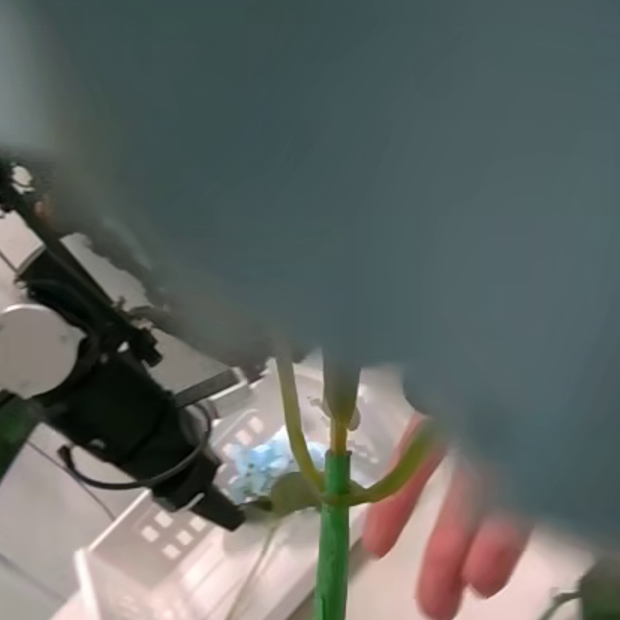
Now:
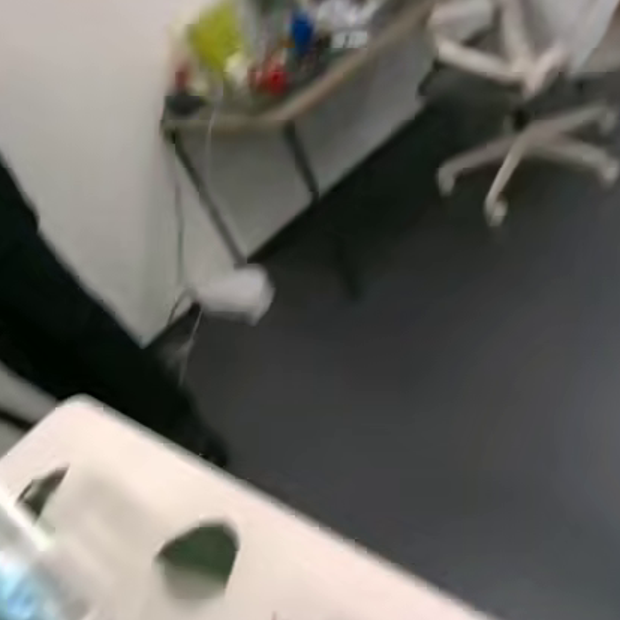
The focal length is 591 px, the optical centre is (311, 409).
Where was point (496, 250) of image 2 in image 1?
out of view
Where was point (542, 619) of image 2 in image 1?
out of view
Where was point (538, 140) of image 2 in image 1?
out of view
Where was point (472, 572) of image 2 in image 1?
out of view
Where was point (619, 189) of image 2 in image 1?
out of view
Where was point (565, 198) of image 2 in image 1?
out of view
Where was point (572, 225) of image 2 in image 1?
out of view
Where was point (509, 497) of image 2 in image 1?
out of view
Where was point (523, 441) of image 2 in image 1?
out of view
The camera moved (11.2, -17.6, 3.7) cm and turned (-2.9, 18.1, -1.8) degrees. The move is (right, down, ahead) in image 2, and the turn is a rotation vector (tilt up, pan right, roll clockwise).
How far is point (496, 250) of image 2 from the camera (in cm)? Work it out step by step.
In image 1: out of view, so can't triangulate
Depth ≈ 200.8 cm
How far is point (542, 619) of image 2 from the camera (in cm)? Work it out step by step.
In image 1: out of view, so can't triangulate
Depth ≈ 115.6 cm
